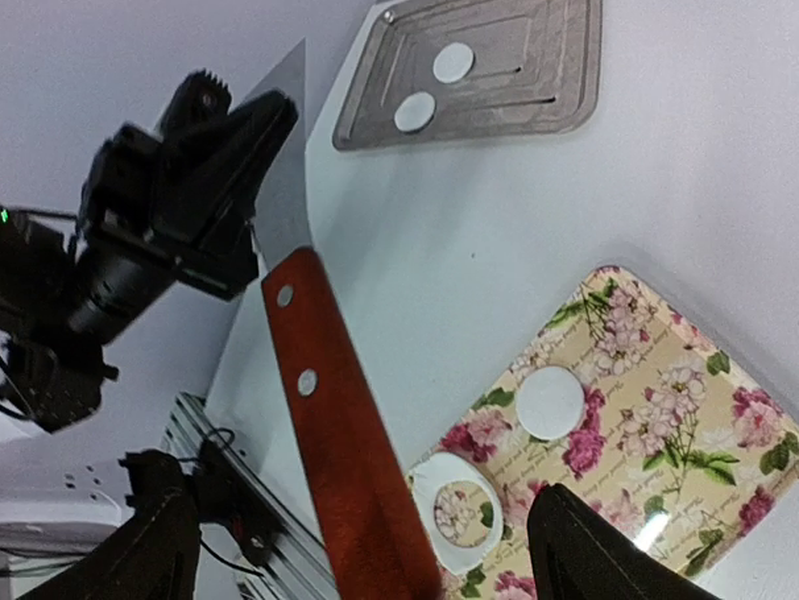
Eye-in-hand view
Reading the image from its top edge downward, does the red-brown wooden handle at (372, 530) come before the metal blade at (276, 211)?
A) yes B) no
B
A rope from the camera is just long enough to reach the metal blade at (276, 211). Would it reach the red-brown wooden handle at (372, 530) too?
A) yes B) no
A
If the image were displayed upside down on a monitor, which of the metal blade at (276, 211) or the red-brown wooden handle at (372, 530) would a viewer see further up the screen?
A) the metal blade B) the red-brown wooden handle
B
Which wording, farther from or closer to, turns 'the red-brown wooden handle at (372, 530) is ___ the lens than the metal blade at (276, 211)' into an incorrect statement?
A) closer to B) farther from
B
